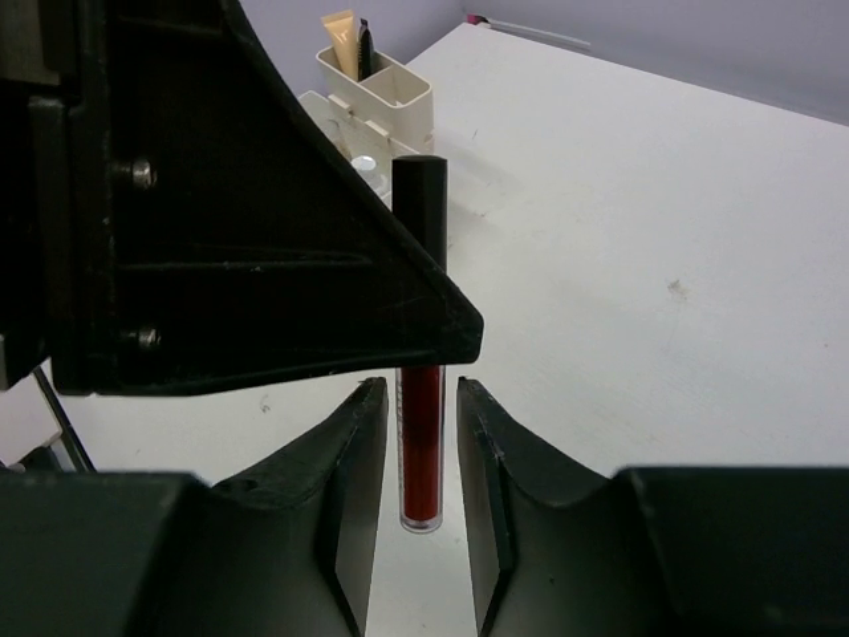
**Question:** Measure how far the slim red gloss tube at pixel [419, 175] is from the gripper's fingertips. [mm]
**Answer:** 59mm

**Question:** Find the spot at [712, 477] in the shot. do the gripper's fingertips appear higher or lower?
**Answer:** higher

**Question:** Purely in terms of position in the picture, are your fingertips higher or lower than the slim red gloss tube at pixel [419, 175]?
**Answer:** lower

